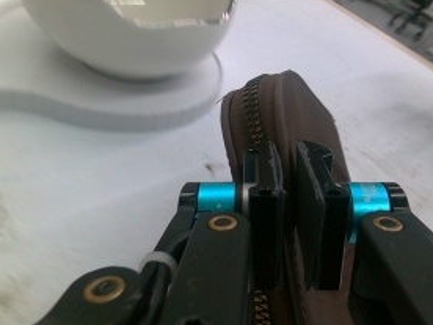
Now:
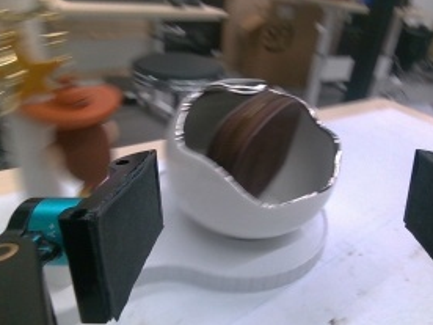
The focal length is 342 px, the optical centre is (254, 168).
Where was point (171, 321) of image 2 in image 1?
[17, 148]
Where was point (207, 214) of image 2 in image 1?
[67, 31]
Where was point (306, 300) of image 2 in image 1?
[185, 146]
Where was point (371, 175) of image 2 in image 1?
[281, 50]
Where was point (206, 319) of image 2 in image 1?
[62, 151]
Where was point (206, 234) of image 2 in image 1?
[74, 68]
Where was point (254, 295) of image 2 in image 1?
[126, 136]
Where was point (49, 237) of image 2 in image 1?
on the gripper
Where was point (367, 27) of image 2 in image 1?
out of view
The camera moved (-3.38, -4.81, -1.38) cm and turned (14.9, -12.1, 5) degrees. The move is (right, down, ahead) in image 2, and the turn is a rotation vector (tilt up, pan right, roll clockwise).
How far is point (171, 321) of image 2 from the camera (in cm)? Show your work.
Match in image 1: (17, 148)
Lens distortion: small
Without the rotation = (17, 148) rotated by (-14.9, 12.1, -5) degrees = (110, 252)
Disparity in y = 252 - 321 = -69 px
Pixels from centre = 252 - 168 = 84 px
Depth = (focal length * move down - pixels from centre * move ahead) / disparity = (342 * (-4.81) - 84 * (-1.38)) / (-69) = (-1645.02 - (-115.92)) / (-69) = -1529.1 / (-69) = 22.2 cm
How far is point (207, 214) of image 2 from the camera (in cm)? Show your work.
Match in image 1: (67, 31)
Lens distortion: small
Without the rotation = (67, 31) rotated by (-14.9, 12.1, -5) degrees = (154, 145)
Disparity in y = 145 - 214 = -69 px
Pixels from centre = 145 - 168 = -23 px
Depth = (focal length * move down - pixels from centre * move ahead) / disparity = (342 * (-4.81) - (-23) * (-1.38)) / (-69) = (-1645.02 - 31.74) / (-69) = -1676.76 / (-69) = 24.3 cm
